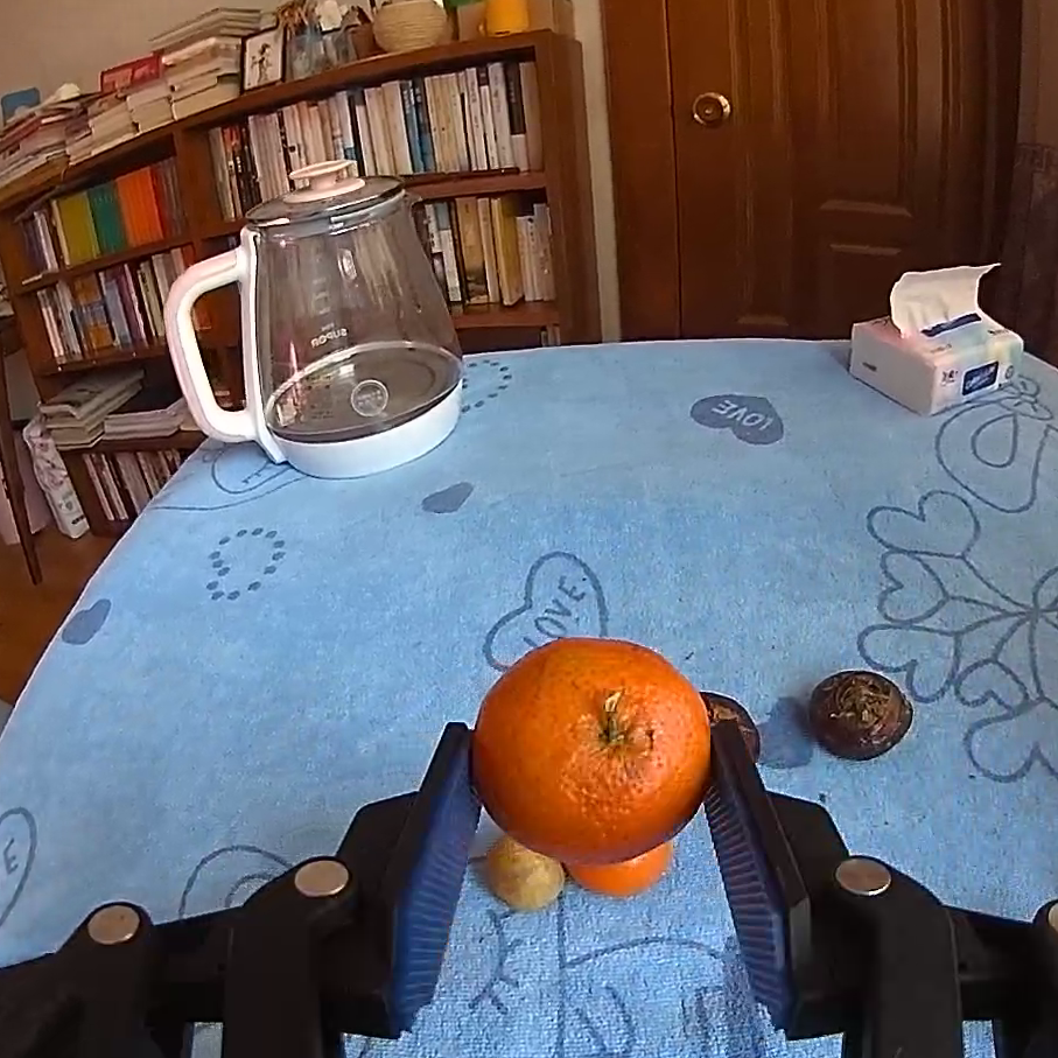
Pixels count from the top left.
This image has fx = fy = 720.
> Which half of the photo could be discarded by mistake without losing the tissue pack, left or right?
Left.
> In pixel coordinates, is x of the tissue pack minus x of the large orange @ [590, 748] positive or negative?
Positive.
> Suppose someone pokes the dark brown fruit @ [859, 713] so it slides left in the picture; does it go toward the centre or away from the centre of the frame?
Toward the centre.
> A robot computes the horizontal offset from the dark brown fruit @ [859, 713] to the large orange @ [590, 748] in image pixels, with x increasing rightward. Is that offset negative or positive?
Negative.
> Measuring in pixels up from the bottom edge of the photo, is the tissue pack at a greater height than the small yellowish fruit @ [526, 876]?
Yes.
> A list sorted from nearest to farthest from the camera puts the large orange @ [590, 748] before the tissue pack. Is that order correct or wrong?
Correct.
